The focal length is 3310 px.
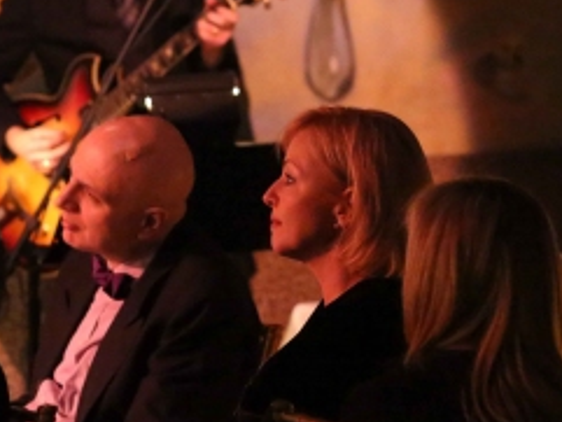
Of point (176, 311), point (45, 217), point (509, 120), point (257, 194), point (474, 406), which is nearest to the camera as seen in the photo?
point (474, 406)

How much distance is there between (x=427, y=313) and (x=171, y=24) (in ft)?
24.3

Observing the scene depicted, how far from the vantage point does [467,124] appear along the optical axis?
1381cm

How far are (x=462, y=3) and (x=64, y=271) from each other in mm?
6153

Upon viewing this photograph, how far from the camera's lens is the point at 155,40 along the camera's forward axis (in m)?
12.1

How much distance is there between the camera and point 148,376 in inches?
269

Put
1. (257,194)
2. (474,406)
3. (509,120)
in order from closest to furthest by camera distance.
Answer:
(474,406), (257,194), (509,120)

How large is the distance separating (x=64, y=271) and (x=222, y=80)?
2300 mm

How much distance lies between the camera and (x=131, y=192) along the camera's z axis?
7160 millimetres

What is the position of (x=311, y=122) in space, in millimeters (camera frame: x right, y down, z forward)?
(58, -170, 6362)

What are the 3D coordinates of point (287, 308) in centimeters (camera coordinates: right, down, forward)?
(3, 38, 1297)

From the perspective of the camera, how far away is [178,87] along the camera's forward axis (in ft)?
32.9

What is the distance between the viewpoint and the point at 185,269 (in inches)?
276

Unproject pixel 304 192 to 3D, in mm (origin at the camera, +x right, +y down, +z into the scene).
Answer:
(44, -35, 6239)

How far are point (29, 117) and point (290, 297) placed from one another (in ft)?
5.70

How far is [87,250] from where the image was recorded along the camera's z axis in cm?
735

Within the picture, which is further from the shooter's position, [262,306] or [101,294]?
[262,306]

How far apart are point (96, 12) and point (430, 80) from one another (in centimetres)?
203

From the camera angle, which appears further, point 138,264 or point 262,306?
point 262,306

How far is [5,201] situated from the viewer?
457 inches

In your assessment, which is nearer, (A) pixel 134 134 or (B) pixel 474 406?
(B) pixel 474 406

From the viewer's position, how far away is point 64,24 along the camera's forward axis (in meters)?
12.1

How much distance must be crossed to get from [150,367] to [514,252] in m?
2.18
